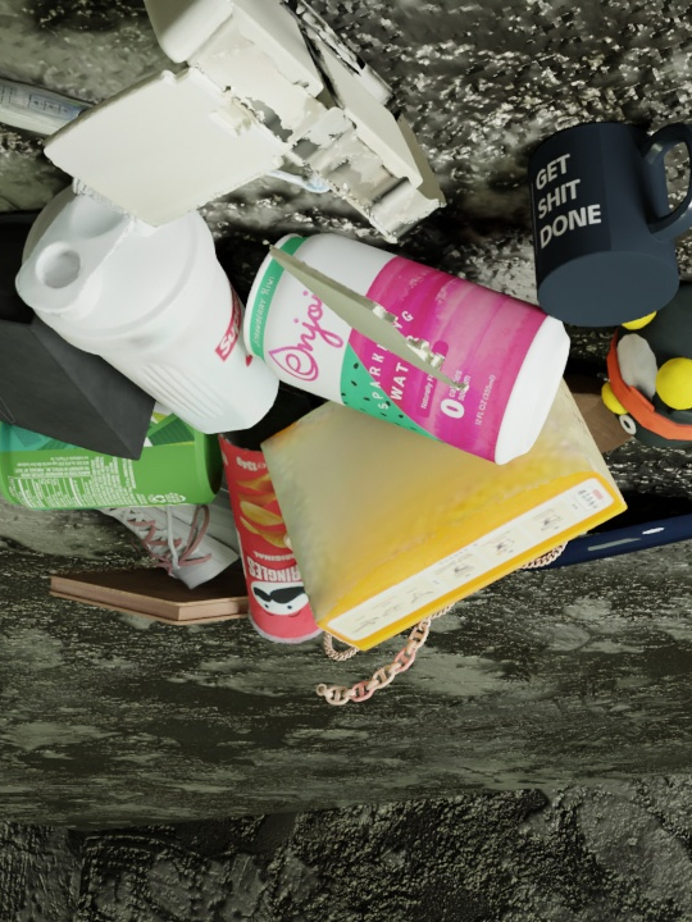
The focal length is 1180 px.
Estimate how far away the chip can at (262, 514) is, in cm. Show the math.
Opposite edges: (283, 385), (281, 642)
Physical size across the view: about 19.7 cm
Apparent size = sqrt((283 - 281)^2 + (642 - 385)^2) = 257 px
Depth = focal length * physical size / apparent size = 1180 * 19.7 / 257 = 90.5 cm
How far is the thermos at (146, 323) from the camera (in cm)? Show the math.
Opposite edges: (35, 221), (279, 387)
Physical size across the view: about 16.6 cm
Apparent size = sqrt((279 - 35)^2 + (387 - 221)^2) = 295 px
Depth = focal length * physical size / apparent size = 1180 * 16.6 / 295 = 66.4 cm
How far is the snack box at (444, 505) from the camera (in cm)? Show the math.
Opposite edges: (294, 554), (580, 411)
Physical size across the view: about 20.0 cm
Apparent size = sqrt((580 - 294)^2 + (554 - 411)^2) = 320 px
Depth = focal length * physical size / apparent size = 1180 * 20.0 / 320 = 73.8 cm
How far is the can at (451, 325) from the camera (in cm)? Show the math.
Opposite edges: (251, 286), (554, 398)
Physical size across the view: about 17.9 cm
Apparent size = sqrt((554 - 251)^2 + (398 - 286)^2) = 323 px
Depth = focal length * physical size / apparent size = 1180 * 17.9 / 323 = 65.4 cm
